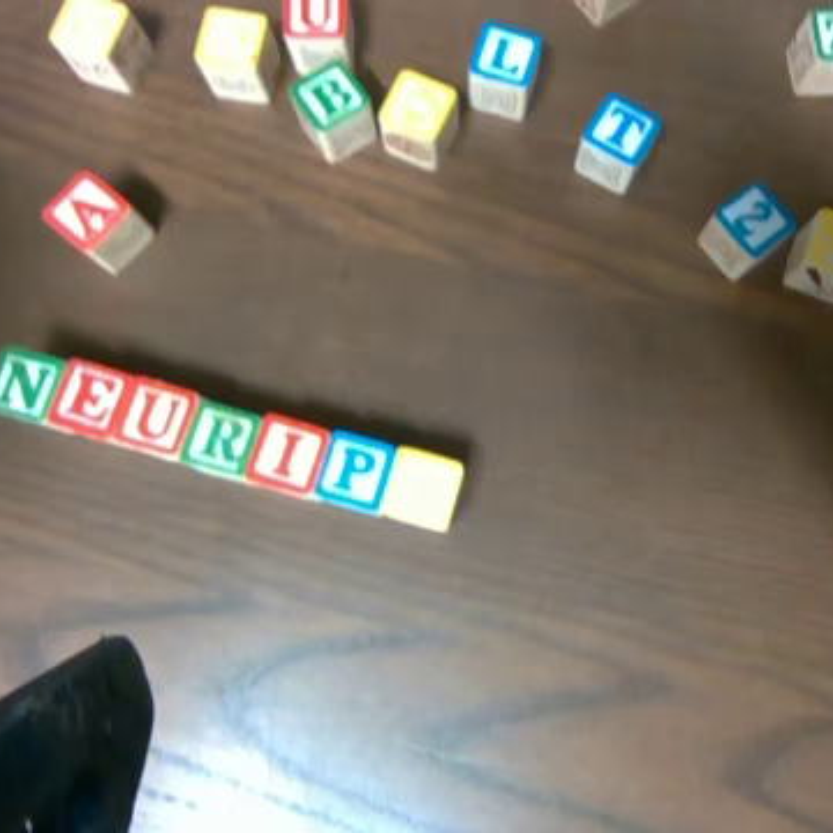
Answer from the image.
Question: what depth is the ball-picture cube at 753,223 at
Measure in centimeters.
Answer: 35.5 cm.

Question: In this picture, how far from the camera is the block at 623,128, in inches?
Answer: 14.2 in.

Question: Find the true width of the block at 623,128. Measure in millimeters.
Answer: 30 mm.

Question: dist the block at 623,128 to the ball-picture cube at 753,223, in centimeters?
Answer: 7.7 cm.

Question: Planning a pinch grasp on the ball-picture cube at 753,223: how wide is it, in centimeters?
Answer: 4.0 cm.

